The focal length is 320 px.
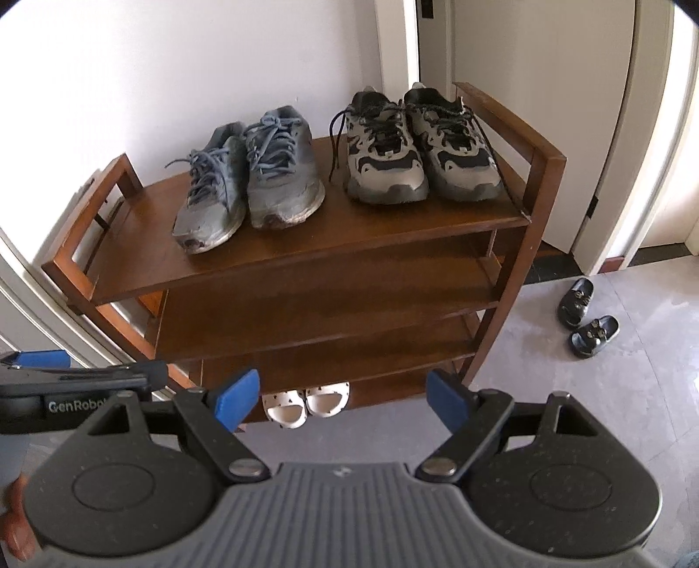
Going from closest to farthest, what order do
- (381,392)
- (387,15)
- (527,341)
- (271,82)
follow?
(387,15) → (271,82) → (381,392) → (527,341)

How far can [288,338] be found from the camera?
516 mm

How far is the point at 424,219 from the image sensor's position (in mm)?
374

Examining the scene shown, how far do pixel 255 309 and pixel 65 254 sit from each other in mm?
335

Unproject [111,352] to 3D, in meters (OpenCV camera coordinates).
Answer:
(-0.460, 0.115, 0.519)

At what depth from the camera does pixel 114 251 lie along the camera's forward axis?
1.387 ft

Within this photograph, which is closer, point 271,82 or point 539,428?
point 539,428

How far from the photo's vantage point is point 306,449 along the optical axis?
836 millimetres

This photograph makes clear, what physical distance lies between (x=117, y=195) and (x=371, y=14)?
60.2 cm

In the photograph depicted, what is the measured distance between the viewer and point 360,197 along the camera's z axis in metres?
0.38

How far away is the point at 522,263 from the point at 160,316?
25.67 inches

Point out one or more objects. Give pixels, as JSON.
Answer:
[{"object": "shoe rack", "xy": [306, 262]}]

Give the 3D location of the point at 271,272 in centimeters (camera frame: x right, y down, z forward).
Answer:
(-13.7, -4.2, 60.5)

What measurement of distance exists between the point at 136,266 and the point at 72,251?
0.345ft

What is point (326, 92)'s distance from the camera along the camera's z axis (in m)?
0.55

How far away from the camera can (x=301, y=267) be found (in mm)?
603

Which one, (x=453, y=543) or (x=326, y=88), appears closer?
(x=453, y=543)

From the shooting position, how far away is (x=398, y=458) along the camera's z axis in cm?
79.4
